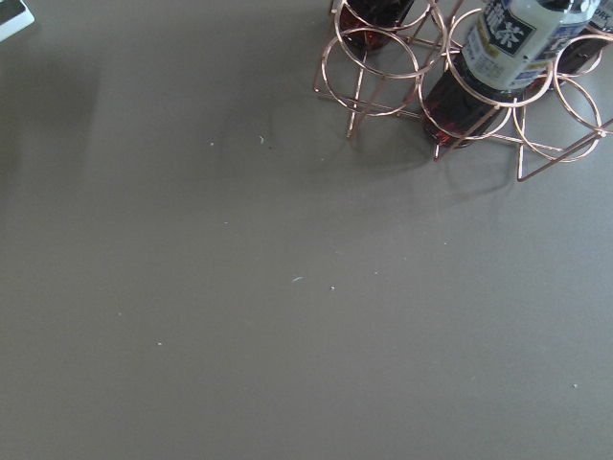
Which of these two is further from the camera: the surface at (123, 379), the surface at (314, 15)?
the surface at (314, 15)
What's the length of the vector from the surface at (314, 15) to the surface at (393, 179)?
18.9cm
Tell me the distance between the surface at (522, 410) and the surface at (123, 379).
34.6cm
Looking at this photo, what's the depth of the surface at (187, 268)?
38.6cm
Tell me how far into the scene the surface at (393, 179) sits, measured from the camera.
43.0cm
Please tell me the depth of the surface at (147, 194) as seen from the camera.
39.5cm
